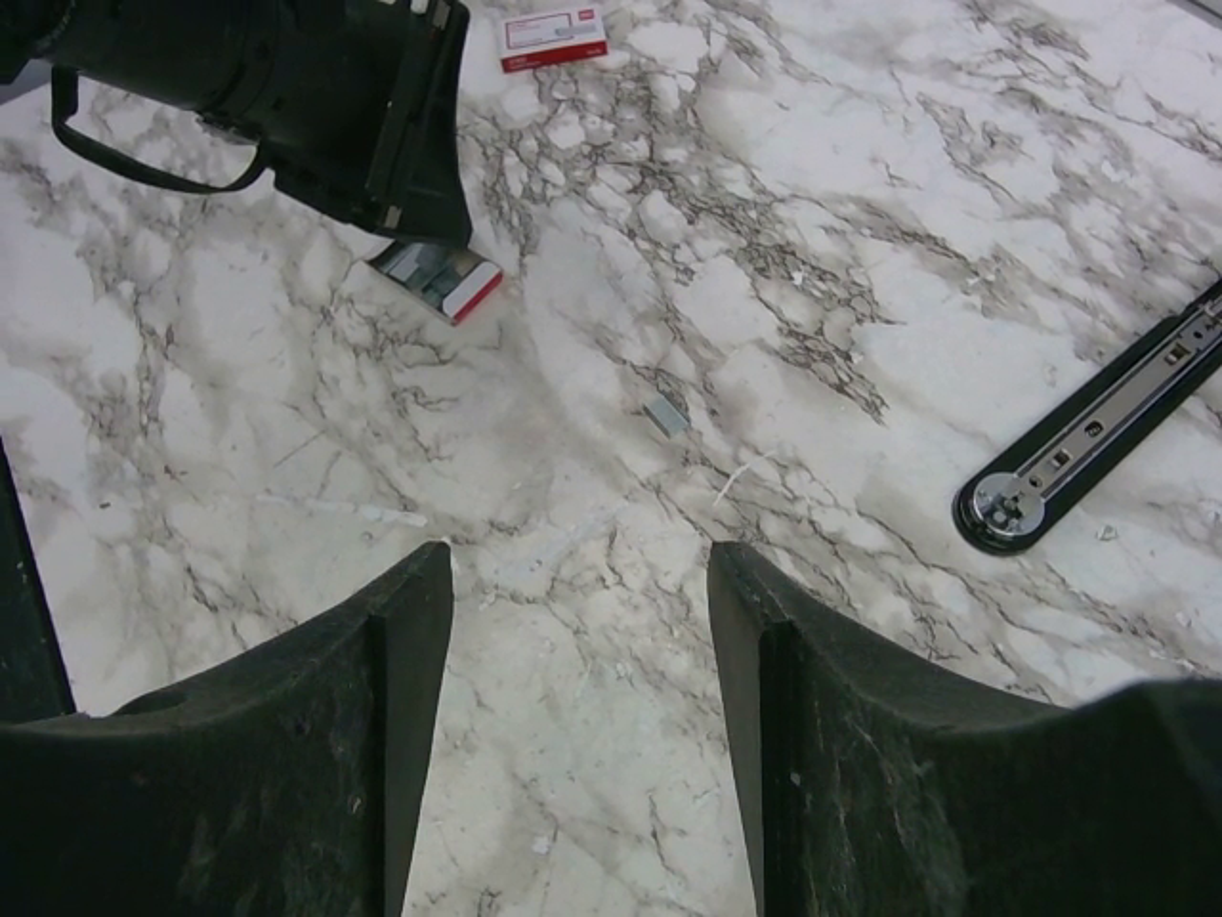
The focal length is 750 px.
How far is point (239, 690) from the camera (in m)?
0.08
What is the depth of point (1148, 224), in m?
0.38
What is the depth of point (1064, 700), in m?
0.29
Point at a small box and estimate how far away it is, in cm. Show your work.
Pixel: (558, 37)
Edge pixels: (500, 46), (604, 28)
Span in the image = sqrt((604 - 500)**2 + (46 - 28)**2) = 106 px
Actual span ~ 6.7 cm
Distance = focal length * actual span / span in the image = 750 * 6.7 / 106 = 47.4 cm
